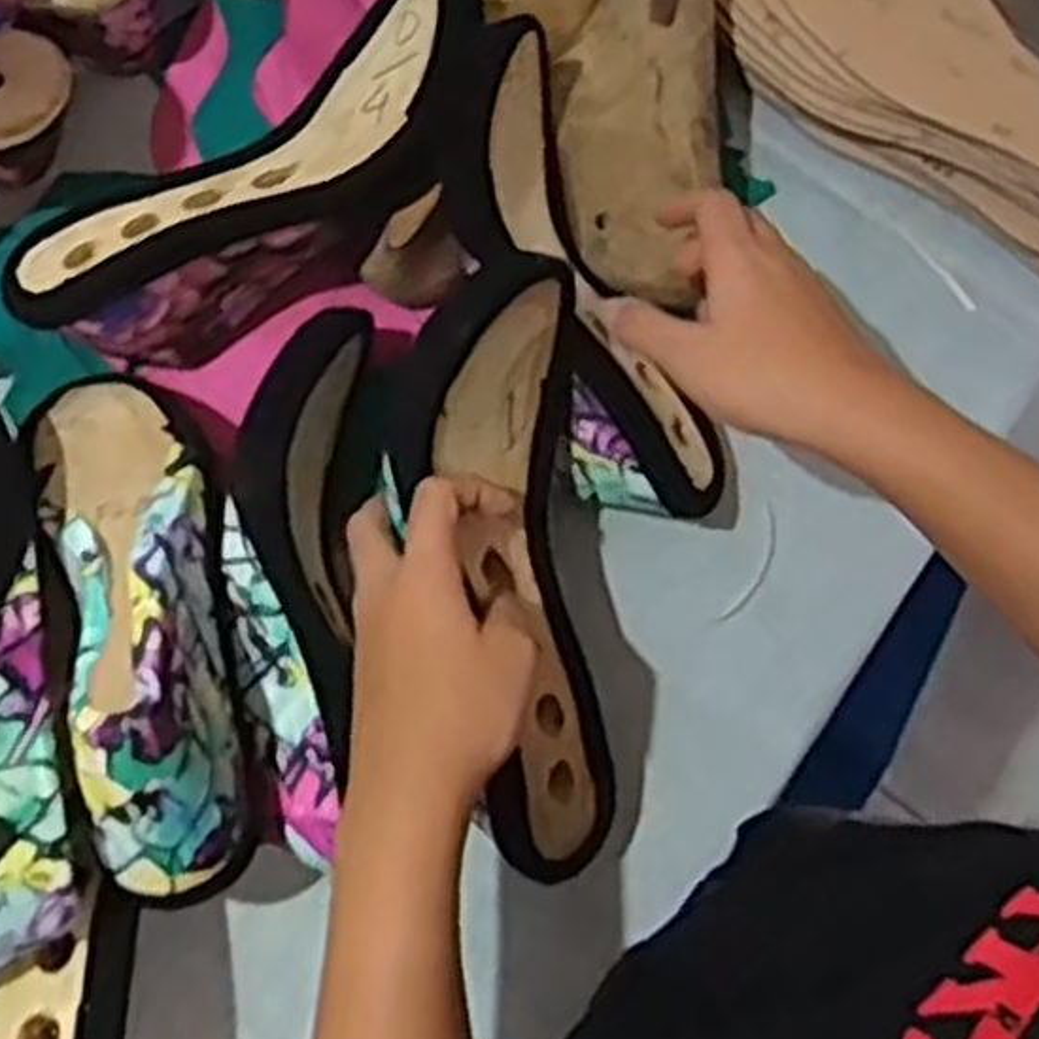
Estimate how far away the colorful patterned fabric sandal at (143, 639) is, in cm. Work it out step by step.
Edge pixels: (110, 376), (183, 900)
Real span ≈ 21.3 cm
Span in pixels = √((183 - 110)² + (900 - 376)²) = 529 px
Focal length ≈ 1320 px
Distance = focal length · real span / span in pixels = 1320 · 21.3 / 529 = 53.1 cm
